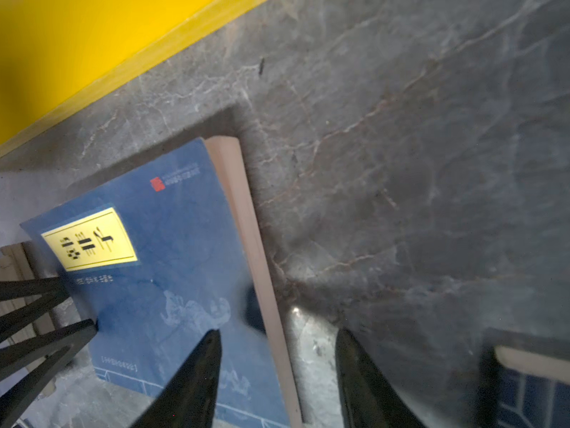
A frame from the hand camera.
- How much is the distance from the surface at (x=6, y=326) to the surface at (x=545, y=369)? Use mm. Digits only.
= 297
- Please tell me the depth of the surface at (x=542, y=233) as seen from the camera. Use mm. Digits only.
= 66
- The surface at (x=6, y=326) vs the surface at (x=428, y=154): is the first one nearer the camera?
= No
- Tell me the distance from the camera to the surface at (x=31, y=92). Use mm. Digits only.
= 160
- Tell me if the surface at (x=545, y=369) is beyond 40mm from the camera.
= Yes
